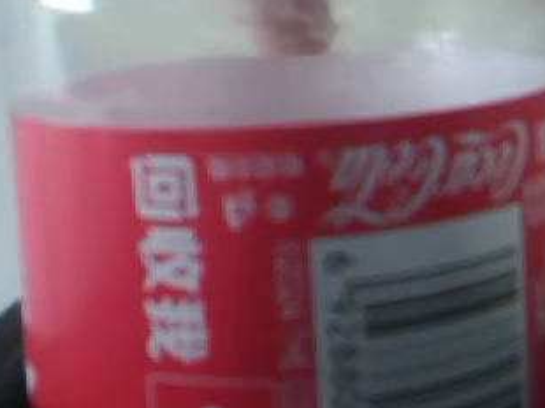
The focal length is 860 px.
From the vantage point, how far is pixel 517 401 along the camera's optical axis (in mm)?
78

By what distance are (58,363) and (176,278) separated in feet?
0.053

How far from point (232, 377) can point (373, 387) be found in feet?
0.037

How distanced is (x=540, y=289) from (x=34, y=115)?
0.157 ft

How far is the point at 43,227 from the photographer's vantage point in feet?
0.258

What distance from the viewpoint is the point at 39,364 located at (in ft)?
0.276

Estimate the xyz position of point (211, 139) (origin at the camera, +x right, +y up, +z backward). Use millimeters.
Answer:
(-5, 5, -70)

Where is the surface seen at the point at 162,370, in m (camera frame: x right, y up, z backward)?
(-0.009, -0.013, -0.073)

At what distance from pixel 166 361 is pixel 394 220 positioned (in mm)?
22

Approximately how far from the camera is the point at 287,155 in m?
0.068

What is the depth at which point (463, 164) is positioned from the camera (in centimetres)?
7.1

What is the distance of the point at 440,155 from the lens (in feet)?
0.230

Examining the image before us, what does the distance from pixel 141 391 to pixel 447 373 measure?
0.082 ft

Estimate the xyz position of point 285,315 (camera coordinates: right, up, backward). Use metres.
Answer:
(0.001, -0.009, -0.071)

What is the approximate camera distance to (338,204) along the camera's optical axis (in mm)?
69

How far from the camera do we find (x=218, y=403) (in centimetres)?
7.2

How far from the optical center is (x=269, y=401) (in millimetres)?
72
